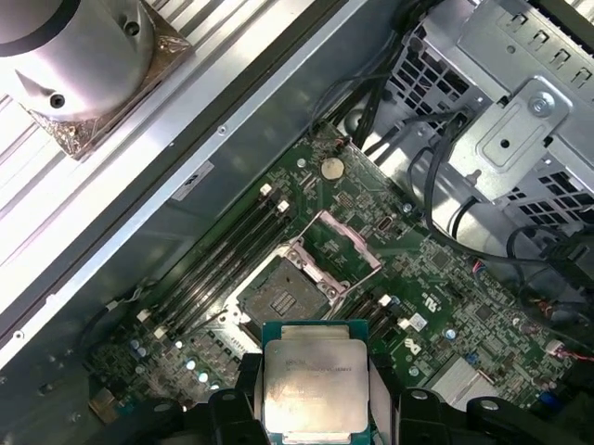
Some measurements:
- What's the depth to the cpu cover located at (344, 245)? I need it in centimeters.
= 32.1
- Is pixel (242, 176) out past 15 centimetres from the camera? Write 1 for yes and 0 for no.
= 1
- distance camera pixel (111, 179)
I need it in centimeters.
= 35.5
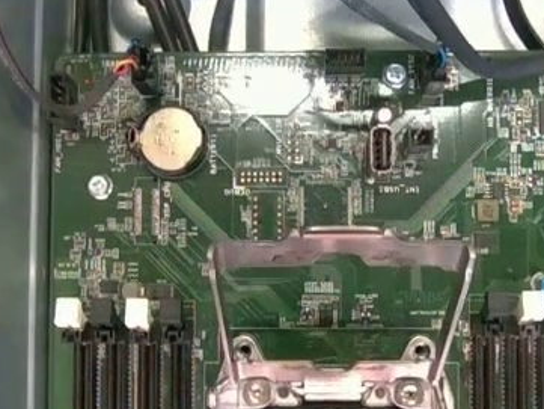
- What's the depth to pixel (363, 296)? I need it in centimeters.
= 18.6
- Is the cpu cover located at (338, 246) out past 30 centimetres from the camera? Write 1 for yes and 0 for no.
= 0
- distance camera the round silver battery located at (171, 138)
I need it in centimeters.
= 19.0
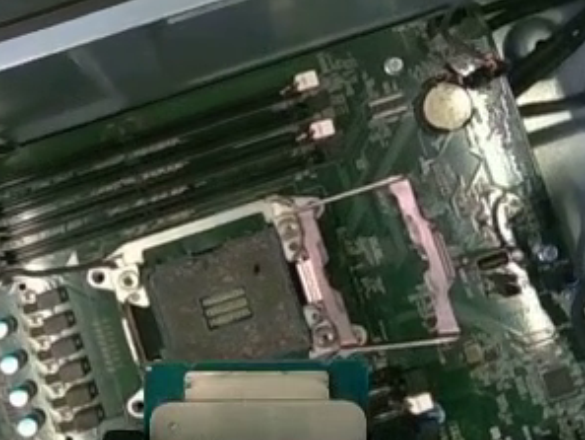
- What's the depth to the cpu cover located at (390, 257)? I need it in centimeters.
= 33.4
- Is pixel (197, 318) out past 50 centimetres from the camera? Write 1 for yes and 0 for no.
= 0
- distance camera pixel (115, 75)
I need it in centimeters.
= 27.1
